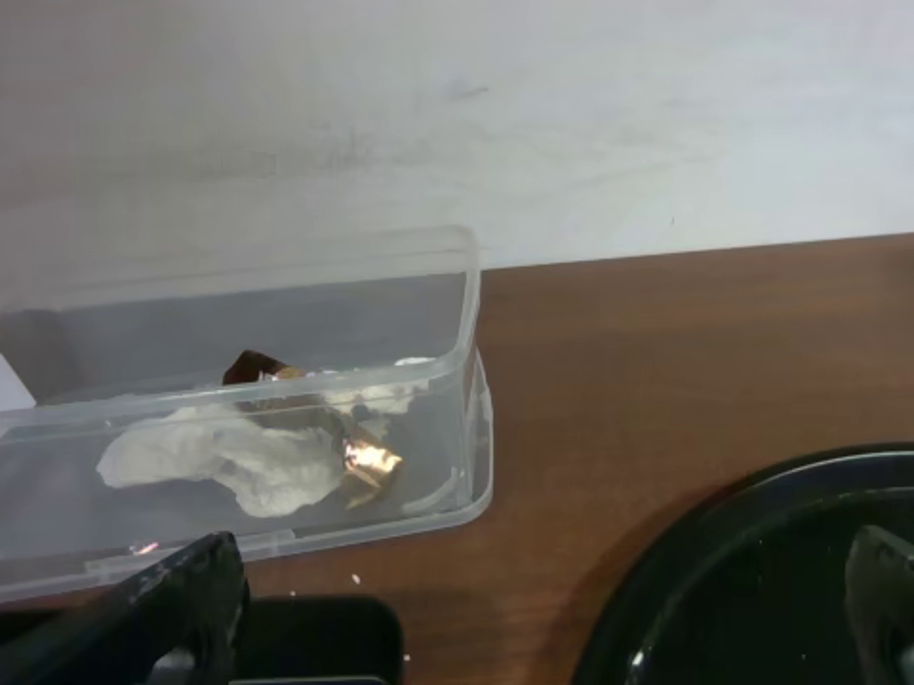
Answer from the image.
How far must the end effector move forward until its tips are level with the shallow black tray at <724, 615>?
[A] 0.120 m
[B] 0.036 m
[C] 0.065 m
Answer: A
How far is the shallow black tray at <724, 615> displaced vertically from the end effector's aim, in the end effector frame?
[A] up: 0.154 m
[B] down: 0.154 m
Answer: B
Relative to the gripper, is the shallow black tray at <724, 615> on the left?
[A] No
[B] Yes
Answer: A
